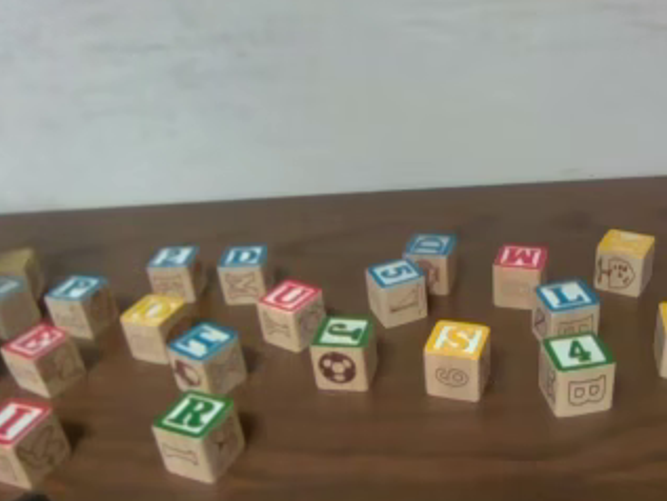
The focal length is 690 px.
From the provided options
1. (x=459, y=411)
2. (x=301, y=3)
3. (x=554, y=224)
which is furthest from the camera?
(x=301, y=3)

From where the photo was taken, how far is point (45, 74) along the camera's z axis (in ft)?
2.04

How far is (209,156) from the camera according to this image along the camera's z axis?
636 millimetres

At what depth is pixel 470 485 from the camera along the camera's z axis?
0.31 m

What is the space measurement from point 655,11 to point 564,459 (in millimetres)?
384

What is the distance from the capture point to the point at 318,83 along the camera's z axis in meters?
0.59

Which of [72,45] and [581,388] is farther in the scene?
[72,45]

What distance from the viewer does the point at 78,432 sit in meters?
0.38

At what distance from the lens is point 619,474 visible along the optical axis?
0.974ft

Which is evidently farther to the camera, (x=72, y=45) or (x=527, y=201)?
(x=72, y=45)

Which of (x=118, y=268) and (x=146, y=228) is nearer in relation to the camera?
(x=118, y=268)

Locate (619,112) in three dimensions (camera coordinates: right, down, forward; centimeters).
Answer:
(24.2, -11.6, 56.4)

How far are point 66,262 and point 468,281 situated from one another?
0.33 m

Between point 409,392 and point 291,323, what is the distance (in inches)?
3.35

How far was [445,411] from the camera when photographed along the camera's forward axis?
35.3cm

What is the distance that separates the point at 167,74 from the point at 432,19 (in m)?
0.23

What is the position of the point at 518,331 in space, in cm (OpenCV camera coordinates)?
(11.4, 5.0, 40.7)

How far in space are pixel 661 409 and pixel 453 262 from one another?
0.16m

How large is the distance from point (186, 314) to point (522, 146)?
32.8cm

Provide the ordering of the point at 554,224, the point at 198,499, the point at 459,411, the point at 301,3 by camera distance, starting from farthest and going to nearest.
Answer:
the point at 301,3, the point at 554,224, the point at 459,411, the point at 198,499

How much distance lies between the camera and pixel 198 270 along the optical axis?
1.625ft

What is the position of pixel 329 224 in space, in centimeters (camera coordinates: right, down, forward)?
(-0.2, -2.1, 57.9)

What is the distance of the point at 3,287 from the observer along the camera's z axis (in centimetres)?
48.1
